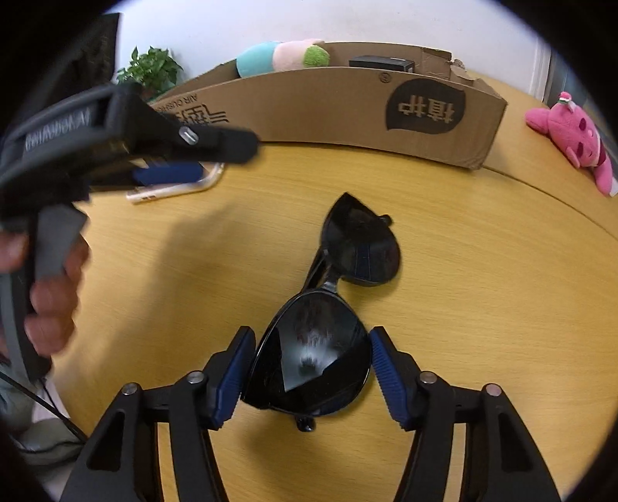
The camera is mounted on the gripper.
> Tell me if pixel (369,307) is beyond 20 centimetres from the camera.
No
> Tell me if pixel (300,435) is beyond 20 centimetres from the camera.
No
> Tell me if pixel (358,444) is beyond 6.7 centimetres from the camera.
Yes
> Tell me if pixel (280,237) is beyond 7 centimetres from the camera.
Yes
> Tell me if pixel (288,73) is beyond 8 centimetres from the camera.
Yes
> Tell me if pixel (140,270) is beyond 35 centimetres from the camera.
No
